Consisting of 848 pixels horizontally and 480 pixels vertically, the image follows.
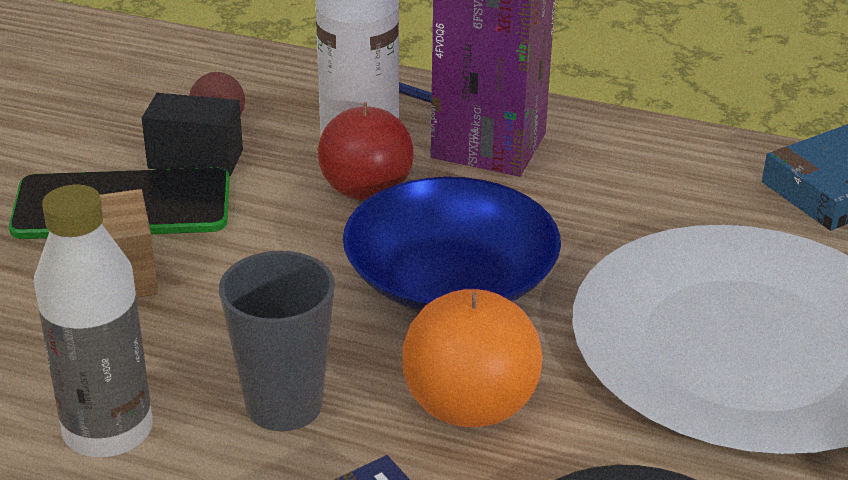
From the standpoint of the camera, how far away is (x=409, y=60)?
2594 mm

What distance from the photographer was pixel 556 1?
278.4 centimetres

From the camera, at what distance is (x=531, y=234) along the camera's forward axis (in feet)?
3.264

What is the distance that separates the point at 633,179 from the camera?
42.64 inches

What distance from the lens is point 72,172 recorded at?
1.083 meters

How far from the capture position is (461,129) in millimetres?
1078

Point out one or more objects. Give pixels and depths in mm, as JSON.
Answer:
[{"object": "plate", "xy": [724, 335], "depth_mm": 933}, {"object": "bottle", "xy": [91, 328], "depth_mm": 789}]

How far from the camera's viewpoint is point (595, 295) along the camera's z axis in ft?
3.112

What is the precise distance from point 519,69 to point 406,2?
5.826 ft

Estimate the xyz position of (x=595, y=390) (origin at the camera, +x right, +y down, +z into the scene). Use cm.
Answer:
(10.5, 9.2, 89.6)

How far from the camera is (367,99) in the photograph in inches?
42.14

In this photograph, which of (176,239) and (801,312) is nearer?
(801,312)

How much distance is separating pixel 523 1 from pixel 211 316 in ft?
0.984

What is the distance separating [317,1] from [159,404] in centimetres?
32.5

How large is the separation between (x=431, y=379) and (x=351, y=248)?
0.530ft

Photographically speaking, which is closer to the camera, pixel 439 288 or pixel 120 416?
pixel 120 416

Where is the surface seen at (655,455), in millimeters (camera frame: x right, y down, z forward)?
(134, 125, 851)

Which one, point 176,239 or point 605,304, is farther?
point 176,239
